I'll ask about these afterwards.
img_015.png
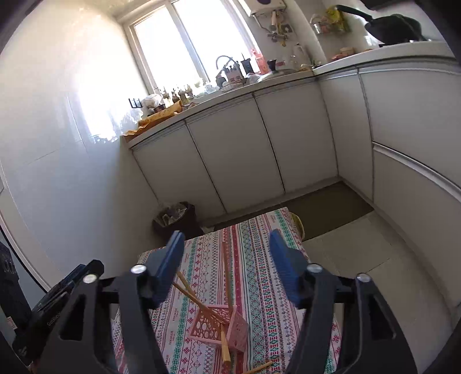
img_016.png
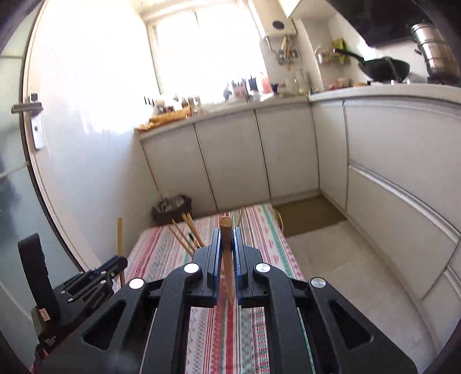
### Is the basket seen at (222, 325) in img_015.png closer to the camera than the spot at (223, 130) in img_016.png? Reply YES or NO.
YES.

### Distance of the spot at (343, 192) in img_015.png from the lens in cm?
Approximately 96 cm.

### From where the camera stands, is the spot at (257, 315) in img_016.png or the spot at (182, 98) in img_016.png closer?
The spot at (257, 315) in img_016.png.

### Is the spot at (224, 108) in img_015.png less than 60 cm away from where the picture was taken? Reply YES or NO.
NO.

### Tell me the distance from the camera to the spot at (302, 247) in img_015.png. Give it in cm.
Approximately 43 cm.

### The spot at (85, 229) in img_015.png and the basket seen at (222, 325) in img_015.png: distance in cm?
Approximately 61 cm.

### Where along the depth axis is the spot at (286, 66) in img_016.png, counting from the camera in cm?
Approximately 132 cm.

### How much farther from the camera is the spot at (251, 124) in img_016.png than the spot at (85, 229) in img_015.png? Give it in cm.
55 cm.

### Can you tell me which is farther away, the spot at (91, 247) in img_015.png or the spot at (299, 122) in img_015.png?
The spot at (299, 122) in img_015.png.

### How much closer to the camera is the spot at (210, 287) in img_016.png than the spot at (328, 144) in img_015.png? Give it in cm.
87 cm.

